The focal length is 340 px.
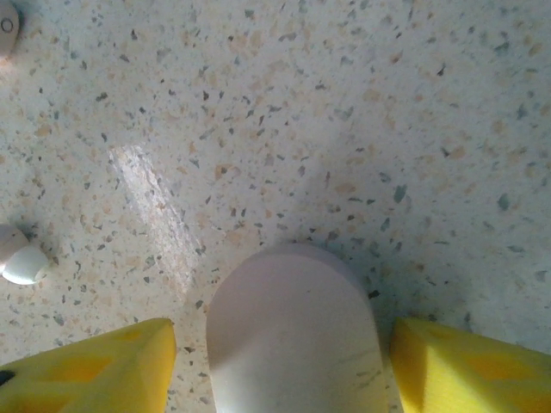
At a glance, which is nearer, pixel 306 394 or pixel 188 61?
pixel 306 394

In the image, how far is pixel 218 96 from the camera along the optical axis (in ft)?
0.33

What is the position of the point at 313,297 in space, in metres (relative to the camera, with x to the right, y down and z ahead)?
(0.008, 0.019, 0.074)

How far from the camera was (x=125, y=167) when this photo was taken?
0.11 metres

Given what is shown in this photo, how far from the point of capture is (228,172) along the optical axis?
0.10 meters

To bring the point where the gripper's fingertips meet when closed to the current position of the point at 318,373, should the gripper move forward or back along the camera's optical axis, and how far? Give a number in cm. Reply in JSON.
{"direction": "back", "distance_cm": 1.9}

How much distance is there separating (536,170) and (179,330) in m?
0.11

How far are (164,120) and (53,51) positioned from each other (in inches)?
1.83

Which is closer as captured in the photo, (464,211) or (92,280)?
(464,211)

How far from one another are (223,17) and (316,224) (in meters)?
0.07

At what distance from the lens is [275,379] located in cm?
7.5

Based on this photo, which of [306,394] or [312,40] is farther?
[312,40]

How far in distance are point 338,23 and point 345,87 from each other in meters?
0.02

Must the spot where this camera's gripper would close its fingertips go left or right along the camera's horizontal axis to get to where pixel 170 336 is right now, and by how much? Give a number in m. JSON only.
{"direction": "left", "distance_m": 0.030}

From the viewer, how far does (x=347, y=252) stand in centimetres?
9.6

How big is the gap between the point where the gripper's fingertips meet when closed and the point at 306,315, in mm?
23

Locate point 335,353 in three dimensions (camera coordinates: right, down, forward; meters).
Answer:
(0.013, 0.031, 0.073)

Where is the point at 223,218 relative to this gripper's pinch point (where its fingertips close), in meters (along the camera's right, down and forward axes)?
(-0.018, -0.032, 0.009)

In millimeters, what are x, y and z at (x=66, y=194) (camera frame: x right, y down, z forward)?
(-70, -5, 112)

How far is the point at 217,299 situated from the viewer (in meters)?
0.08

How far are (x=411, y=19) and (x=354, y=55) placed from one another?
0.057 feet

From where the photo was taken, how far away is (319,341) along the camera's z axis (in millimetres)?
73

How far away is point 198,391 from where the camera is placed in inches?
4.21

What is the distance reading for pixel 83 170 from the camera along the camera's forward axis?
11.0 centimetres

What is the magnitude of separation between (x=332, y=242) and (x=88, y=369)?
6.7cm
